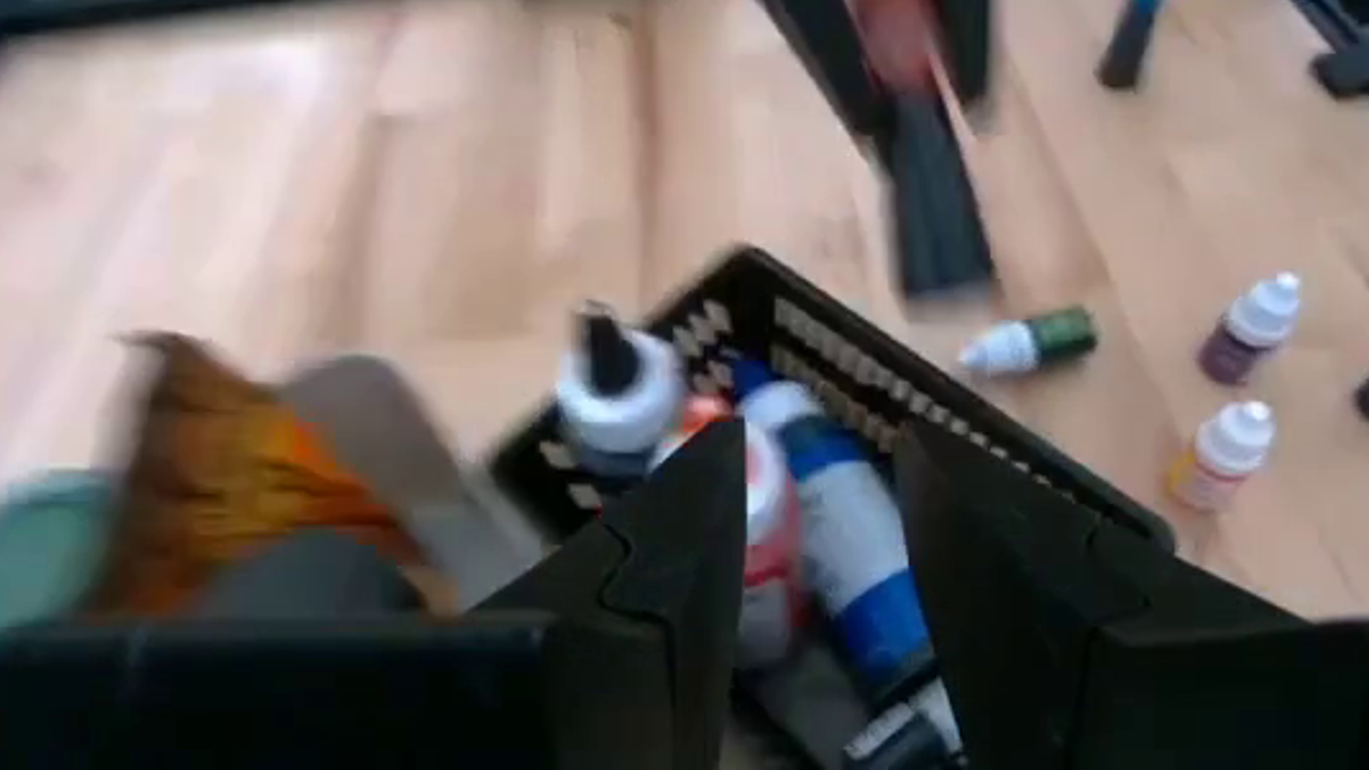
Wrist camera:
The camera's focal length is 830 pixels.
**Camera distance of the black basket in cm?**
28.5 cm

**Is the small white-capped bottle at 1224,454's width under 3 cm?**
Yes

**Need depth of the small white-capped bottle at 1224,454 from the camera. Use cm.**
24.1 cm

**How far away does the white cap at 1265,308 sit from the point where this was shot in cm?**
25.8 cm

